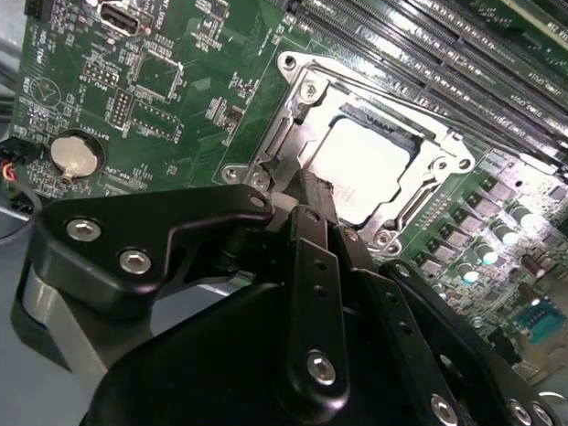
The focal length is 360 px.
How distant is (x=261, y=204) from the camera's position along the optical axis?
0.380ft

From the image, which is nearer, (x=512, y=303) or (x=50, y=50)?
(x=50, y=50)

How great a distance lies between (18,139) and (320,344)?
0.167m

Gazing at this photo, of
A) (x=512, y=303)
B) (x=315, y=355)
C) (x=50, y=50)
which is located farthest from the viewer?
(x=512, y=303)

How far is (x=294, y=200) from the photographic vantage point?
136 millimetres

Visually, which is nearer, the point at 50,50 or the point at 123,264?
the point at 123,264

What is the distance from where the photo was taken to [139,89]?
5.99 inches

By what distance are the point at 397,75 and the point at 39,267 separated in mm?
141

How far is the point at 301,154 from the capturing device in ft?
0.530

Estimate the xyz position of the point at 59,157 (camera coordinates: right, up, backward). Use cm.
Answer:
(-10.1, 2.5, -16.1)

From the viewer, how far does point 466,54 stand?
14.4 cm

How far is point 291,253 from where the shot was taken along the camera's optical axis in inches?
3.76

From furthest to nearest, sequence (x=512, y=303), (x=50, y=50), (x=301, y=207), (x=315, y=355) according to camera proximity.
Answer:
(x=512, y=303)
(x=50, y=50)
(x=301, y=207)
(x=315, y=355)

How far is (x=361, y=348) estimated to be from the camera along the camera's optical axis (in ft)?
0.268

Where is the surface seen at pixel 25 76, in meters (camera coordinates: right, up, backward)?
(-0.108, 0.057, -0.149)

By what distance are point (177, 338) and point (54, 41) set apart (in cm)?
14.0

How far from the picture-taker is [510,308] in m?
0.222

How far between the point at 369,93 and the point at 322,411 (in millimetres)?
128

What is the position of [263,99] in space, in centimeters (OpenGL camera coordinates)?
(-0.9, 4.9, -15.5)

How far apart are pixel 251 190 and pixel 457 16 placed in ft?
0.344

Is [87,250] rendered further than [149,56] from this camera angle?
No

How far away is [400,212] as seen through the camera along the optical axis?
180 mm

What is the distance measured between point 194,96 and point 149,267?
10.4 centimetres
